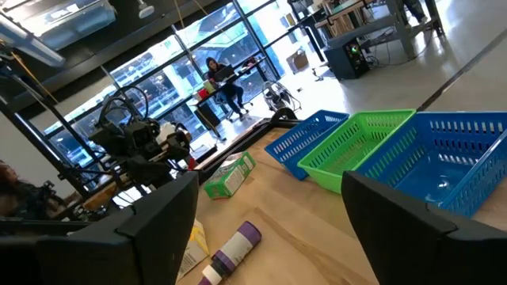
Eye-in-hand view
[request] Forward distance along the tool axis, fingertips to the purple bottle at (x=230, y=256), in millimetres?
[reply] 183 millimetres or so.
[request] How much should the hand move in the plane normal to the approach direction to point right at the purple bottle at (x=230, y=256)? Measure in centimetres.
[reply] Move the gripper 4.2 centimetres to the left and 21.8 centimetres down.
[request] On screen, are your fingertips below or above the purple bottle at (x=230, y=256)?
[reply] In the photo, the fingertips are above the purple bottle at (x=230, y=256).
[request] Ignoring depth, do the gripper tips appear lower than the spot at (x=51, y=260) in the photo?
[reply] No.
